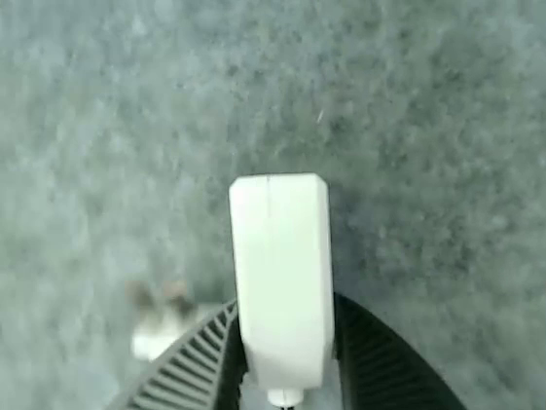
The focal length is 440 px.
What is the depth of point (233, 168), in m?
0.11
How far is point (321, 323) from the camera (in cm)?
9.9
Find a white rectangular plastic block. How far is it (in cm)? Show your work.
Pixel: (279, 211)
Endpoints: (238, 292), (332, 287)
Span in pixels = sqrt((332 - 238)^2 + (292 - 287)^2) = 94 px
Real span ≈ 2.1 cm
Depth = focal length * real span / span in pixels = 440 * 2.1 / 94 = 9.8 cm
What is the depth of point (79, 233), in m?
0.12
